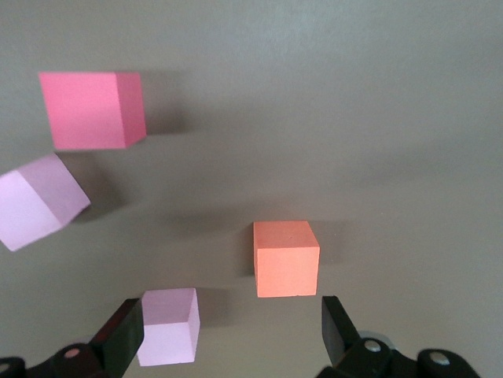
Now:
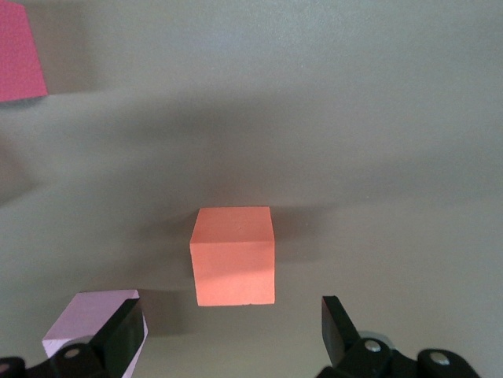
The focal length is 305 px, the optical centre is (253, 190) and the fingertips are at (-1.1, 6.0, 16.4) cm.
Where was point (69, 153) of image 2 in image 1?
[156, 179]
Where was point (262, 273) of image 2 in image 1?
[309, 271]
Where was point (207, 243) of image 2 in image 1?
[270, 248]
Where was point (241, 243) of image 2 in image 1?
[295, 248]
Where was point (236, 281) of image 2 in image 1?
[289, 277]
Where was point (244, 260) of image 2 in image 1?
[296, 261]
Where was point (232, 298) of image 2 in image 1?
[284, 290]
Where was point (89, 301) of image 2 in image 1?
[159, 297]
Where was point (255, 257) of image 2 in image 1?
[304, 259]
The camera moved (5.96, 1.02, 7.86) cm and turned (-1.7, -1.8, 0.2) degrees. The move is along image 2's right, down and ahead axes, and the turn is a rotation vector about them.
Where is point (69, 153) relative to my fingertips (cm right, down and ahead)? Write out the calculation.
Same point in image 1: (156, 179)
Lens distortion: small
Without the rotation = (156, 179) rotated by (1.7, 1.8, -0.2) degrees = (166, 170)
Disparity in x = 166 - 69 = 97 px
Pixels from centre = 166 - 253 = -87 px
Depth = (focal length * move right - pixels from centre * move ahead) / disparity = (305 * 5.96 - (-87) * 7.86) / 97 = (1817.8 - (-683.82)) / 97 = 2501.62 / 97 = 25.8 cm
Right of the camera ~ -15.7 cm
Down from the camera ~ -3.2 cm
Offset = (right, down, depth) - fingertips = (-15.7, -3.2, 25.8) - (-1.1, 6.0, 16.4) = (-14.6, -9.2, 9.4) cm
Is that point where the fingertips would close? no
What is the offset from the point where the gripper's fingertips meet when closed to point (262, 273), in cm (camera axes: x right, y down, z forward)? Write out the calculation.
Same point in image 1: (309, 271)
Lens distortion: small
Without the rotation = (309, 271) rotated by (1.7, 1.8, -0.2) degrees = (319, 262)
Disparity in x = 319 - 262 = 57 px
Pixels from centre = 319 - 253 = 66 px
Depth = (focal length * move right - pixels from centre * move ahead) / disparity = (305 * 5.96 - 66 * 7.86) / 57 = (1817.8 - 518.76) / 57 = 1299.04 / 57 = 22.8 cm
Right of the camera = (x - centre x) * depth / focal length = (262 - 253) * 22.8 / 305 = 0.7 cm
Down from the camera = (y - centre y) * depth / focal length = (273 - 190) * 22.8 / 305 = 6.2 cm
Offset = (right, down, depth) - fingertips = (0.7, 6.2, 22.8) - (-1.1, 6.0, 16.4) = (1.8, 0.2, 6.4) cm
Is that point where the fingertips would close? no
